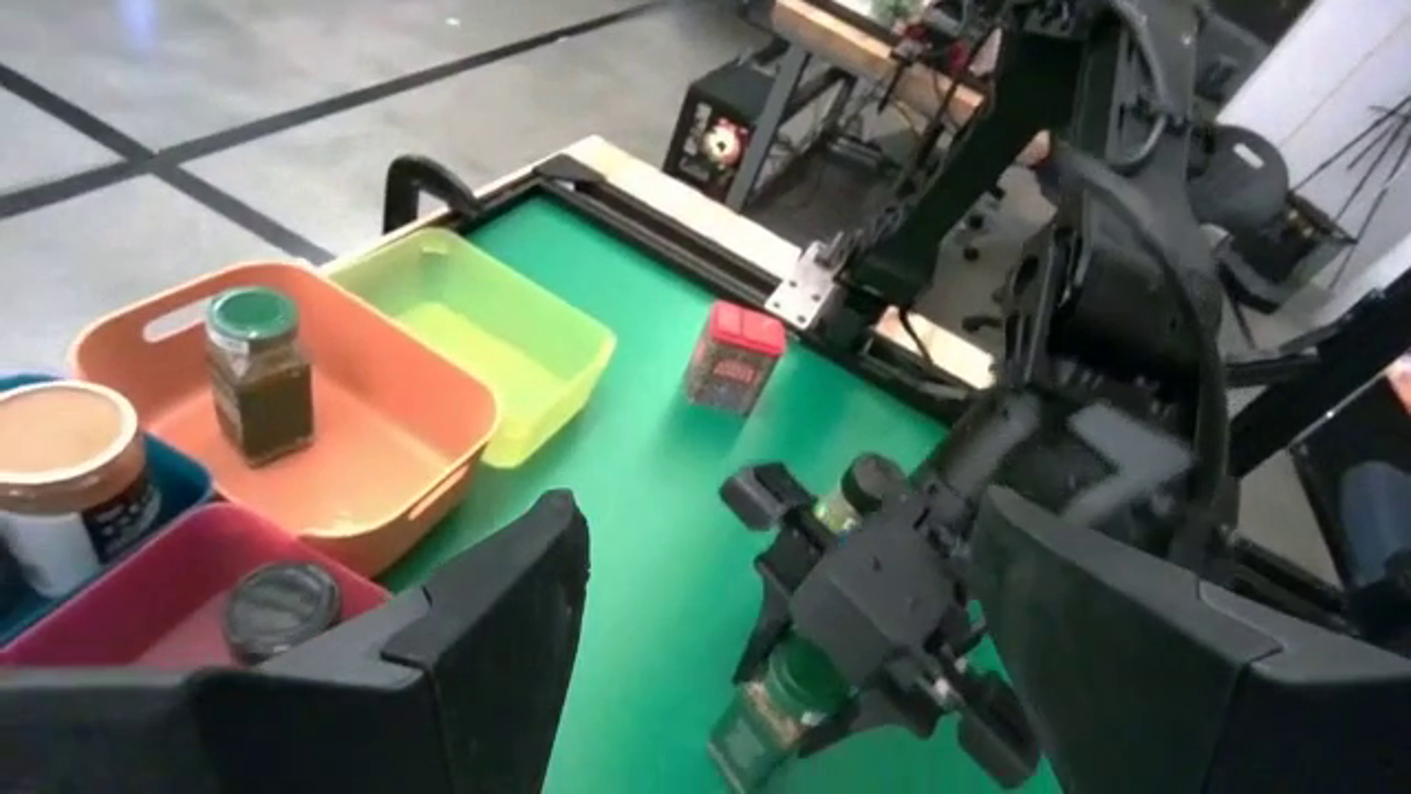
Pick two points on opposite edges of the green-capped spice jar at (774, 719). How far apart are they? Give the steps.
Actual size ≈ 3.9 cm
Edges: (740, 685), (797, 741)
Size in pixels = sqrt((797 - 740)^2 + (741 - 685)^2) = 80 px
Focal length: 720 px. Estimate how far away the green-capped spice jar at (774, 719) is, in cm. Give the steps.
Distance from the camera = focal length * actual size / size in pixels = 720 * 3.9 / 80 = 35.1 cm
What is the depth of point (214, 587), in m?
0.382
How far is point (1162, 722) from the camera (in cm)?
6.6
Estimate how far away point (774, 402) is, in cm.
66.9
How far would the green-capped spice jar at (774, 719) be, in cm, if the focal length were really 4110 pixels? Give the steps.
Distance from the camera = focal length * actual size / size in pixels = 4110 * 3.9 / 80 = 200.4 cm
